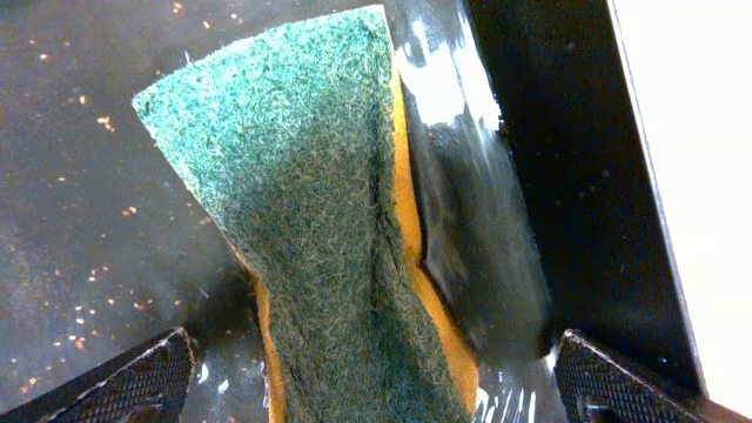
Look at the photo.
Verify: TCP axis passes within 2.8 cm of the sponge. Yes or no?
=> no
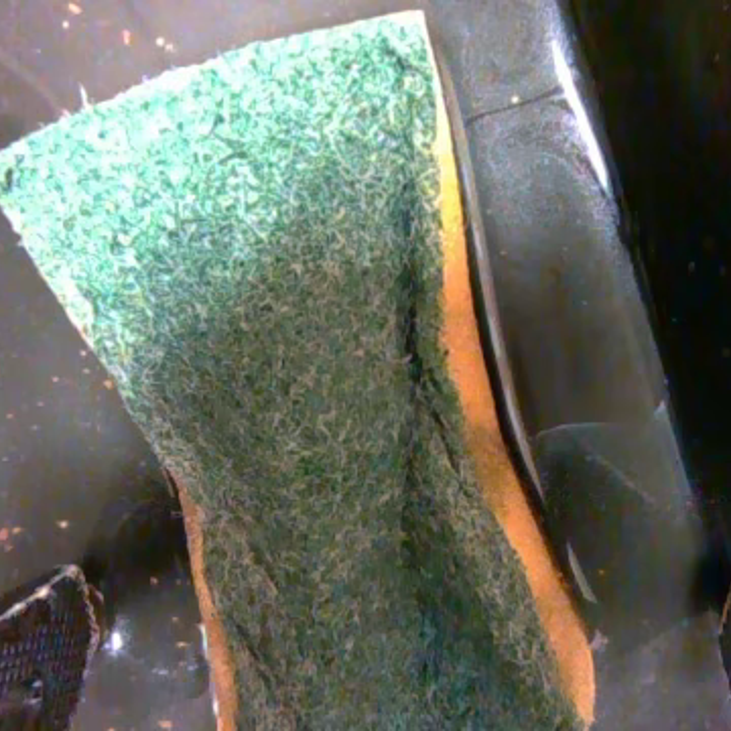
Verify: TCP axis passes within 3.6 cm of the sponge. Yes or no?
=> no
